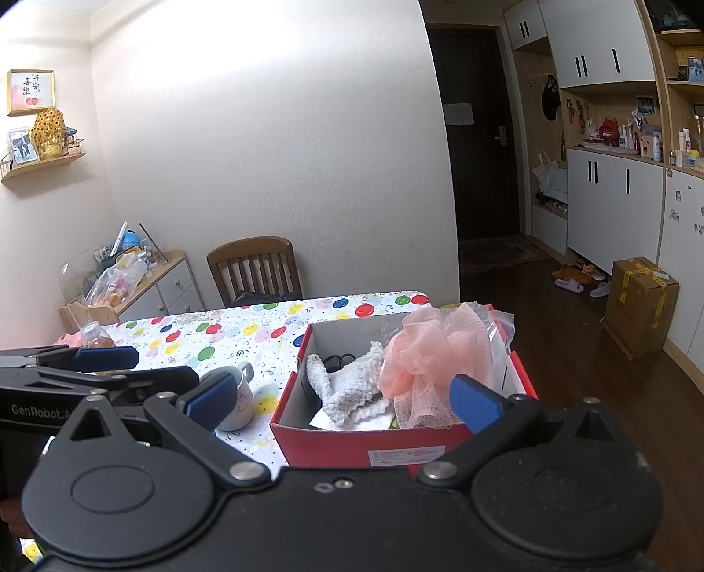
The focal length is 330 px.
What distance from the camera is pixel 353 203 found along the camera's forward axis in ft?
4.513

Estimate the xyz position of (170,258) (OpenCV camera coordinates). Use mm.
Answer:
(-871, -207, 1449)

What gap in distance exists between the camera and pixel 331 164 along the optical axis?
130.0 centimetres

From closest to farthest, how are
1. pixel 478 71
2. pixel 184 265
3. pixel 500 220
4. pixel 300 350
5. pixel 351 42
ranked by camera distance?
pixel 300 350 → pixel 351 42 → pixel 184 265 → pixel 478 71 → pixel 500 220

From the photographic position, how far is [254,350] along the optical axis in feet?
2.164

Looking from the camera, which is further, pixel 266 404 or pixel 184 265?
pixel 184 265

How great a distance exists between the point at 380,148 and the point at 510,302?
1355 millimetres

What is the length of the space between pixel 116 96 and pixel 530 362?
98.39 inches

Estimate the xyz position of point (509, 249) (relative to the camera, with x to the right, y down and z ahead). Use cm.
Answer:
(149.6, -46.5, 272.3)

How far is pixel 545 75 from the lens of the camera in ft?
6.673

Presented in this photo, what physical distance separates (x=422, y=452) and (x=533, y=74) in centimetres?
324.8

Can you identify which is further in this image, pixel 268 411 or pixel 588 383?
pixel 588 383

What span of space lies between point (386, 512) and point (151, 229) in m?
1.741

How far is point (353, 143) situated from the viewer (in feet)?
4.131

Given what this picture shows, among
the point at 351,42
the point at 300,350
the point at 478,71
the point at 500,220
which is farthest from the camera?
the point at 500,220

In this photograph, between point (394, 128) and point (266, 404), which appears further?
point (394, 128)

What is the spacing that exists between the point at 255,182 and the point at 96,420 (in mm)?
1420

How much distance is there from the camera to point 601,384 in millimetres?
1173

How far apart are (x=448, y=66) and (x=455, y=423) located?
3083mm

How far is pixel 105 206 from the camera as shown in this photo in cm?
126.7

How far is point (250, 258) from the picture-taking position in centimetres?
148.5

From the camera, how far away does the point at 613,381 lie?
1.160 metres

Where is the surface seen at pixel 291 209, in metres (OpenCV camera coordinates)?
(-0.242, -0.398, 1.390)
